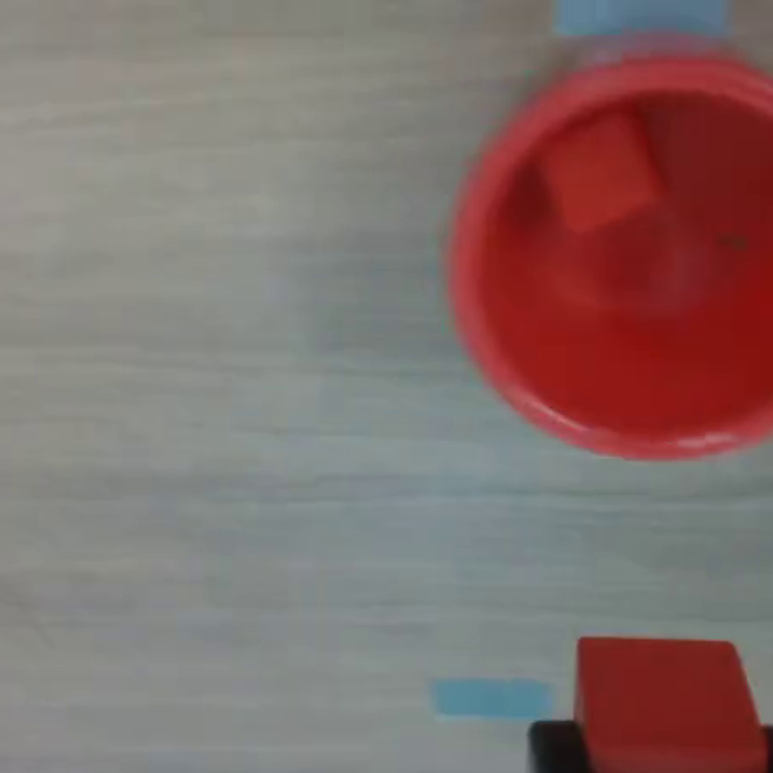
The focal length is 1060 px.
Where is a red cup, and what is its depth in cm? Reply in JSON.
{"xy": [669, 244], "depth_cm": 30.4}
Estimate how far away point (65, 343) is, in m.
0.352
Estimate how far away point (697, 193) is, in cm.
29.6
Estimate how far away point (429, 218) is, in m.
0.314
